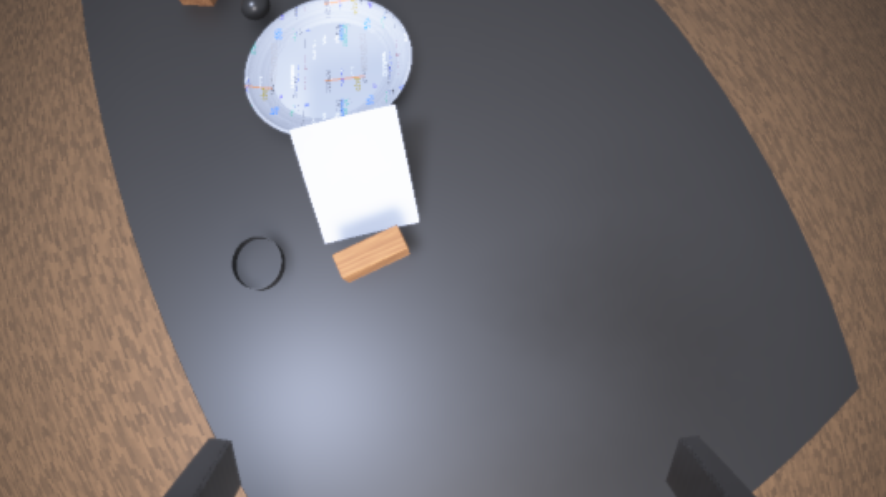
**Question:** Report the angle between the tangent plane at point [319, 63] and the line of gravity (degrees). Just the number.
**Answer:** 90

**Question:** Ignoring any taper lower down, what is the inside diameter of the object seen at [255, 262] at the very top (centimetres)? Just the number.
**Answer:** 6

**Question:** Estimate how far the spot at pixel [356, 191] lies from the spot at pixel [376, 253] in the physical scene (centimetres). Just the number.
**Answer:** 7

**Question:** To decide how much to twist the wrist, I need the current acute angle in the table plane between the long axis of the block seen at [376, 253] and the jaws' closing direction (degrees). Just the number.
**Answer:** 26

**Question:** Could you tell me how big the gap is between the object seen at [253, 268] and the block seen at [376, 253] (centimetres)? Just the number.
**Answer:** 6

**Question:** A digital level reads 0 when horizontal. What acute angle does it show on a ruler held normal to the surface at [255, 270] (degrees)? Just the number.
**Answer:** 90

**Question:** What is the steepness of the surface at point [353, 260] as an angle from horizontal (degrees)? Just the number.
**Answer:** 1

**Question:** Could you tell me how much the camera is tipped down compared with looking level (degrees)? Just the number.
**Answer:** 79

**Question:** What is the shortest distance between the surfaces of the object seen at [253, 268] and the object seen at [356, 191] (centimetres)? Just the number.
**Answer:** 5

